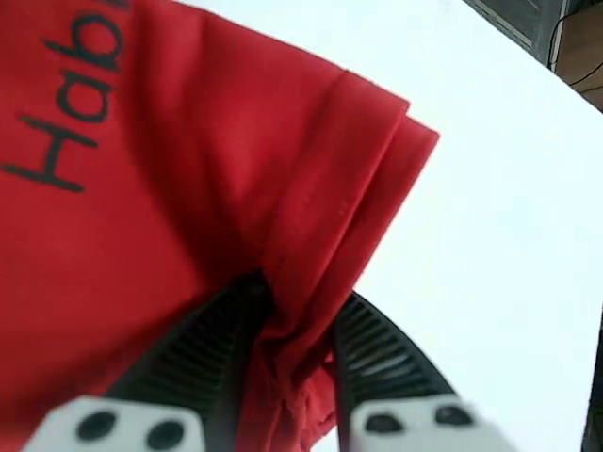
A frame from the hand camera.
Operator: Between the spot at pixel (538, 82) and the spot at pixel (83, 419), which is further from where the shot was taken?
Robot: The spot at pixel (538, 82)
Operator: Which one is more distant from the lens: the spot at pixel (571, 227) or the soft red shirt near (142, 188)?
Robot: The spot at pixel (571, 227)
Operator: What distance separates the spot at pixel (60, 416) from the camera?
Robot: Approx. 7.3 centimeters
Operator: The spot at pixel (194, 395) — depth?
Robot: Approx. 8.4 centimeters
